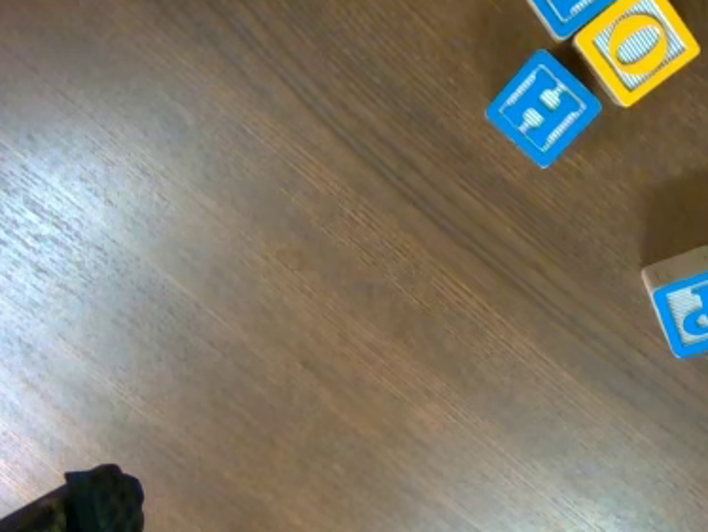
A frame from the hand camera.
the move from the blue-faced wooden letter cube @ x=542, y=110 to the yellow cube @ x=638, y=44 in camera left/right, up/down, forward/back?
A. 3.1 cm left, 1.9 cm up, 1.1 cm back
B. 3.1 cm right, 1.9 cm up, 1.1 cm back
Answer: B
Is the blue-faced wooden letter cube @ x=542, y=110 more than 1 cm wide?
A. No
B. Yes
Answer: B
